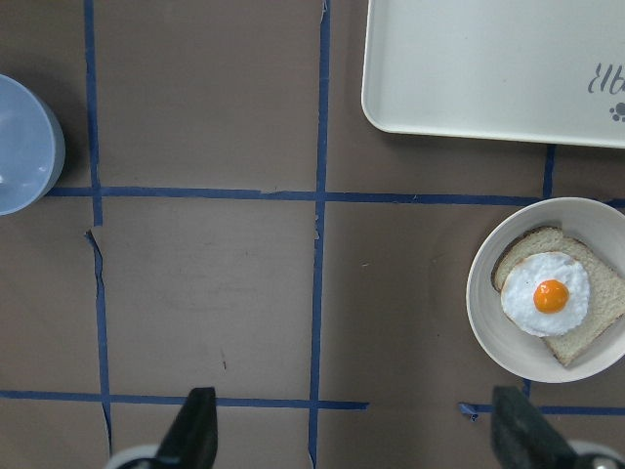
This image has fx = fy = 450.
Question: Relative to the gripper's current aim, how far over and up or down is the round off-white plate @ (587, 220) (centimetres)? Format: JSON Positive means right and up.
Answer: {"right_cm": 26.9, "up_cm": 3.9}

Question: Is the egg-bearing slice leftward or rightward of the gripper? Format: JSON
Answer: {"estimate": "right"}

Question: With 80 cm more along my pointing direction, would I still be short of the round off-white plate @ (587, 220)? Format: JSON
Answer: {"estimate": false}

